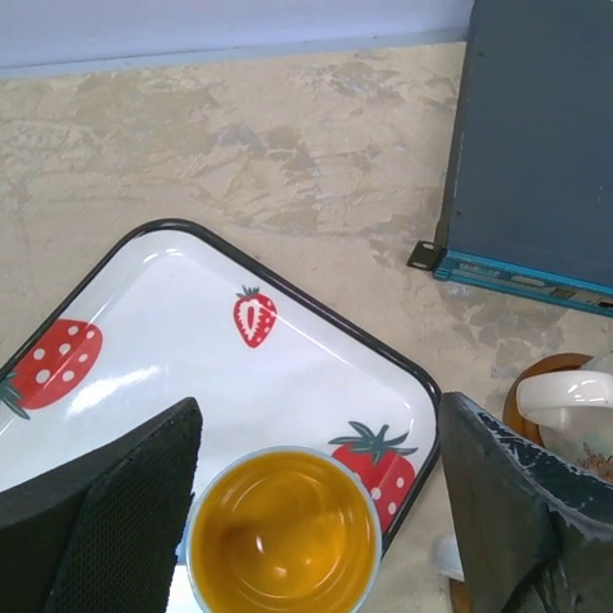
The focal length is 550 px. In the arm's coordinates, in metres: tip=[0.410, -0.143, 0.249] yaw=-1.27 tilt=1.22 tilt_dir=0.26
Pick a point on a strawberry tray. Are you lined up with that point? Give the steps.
Strawberry tray: at (180, 325)
Where the gripper would land if lowered vertically: (306, 460)
Offset right in the image ≈ -0.087 m
Offset up in the image ≈ 0.103 m
Image right, in the arm's axes = (cos(yaw), sin(yaw)) = (cos(-1.27), sin(-1.27)) = (0.296, -0.955)
Image up, in the arm's axes = (-sin(yaw), cos(yaw)) = (0.955, 0.296)
Move = offset right × image right + offset up × image up = -0.087 × (0.296, -0.955) + 0.103 × (0.955, 0.296) = (0.073, 0.114) m
Goal = tip + move = (0.410, -0.143) + (0.073, 0.114) = (0.483, -0.029) m
Length of the move = √(0.073² + 0.114²) = 0.135 m
Lined up (within 0.02 m)? 0.135 ≥ 0.02, so no
